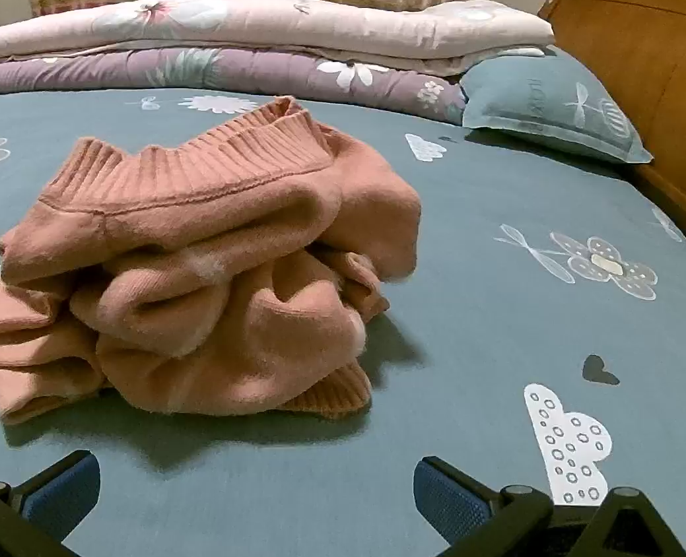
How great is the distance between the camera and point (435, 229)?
55.4 centimetres

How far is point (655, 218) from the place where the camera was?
2.638 feet

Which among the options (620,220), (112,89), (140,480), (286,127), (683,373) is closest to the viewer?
(140,480)

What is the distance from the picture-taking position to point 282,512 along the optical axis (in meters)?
0.24

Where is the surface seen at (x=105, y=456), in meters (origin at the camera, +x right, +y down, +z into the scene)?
(-0.132, 0.099, 0.245)

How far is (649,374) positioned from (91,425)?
0.47 m

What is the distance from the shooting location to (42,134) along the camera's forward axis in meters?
0.69

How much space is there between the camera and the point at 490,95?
3.033ft

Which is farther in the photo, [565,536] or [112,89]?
[112,89]

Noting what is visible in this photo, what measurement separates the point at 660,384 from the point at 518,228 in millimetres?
274

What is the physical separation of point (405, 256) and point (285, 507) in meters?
0.18

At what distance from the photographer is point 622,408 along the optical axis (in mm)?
356

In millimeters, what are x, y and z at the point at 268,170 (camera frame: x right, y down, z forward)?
(-38, -58, 259)

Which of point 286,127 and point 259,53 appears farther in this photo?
point 259,53

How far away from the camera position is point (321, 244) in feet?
1.04

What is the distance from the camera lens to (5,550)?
0.175 feet

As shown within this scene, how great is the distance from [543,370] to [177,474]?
28.9 centimetres

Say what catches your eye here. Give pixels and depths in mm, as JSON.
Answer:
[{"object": "pillow", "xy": [552, 103], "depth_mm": 902}, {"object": "blue flower-print bedsheet", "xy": [506, 354], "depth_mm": 388}, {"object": "crumpled pink knit sweater", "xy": [196, 281], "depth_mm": 238}]
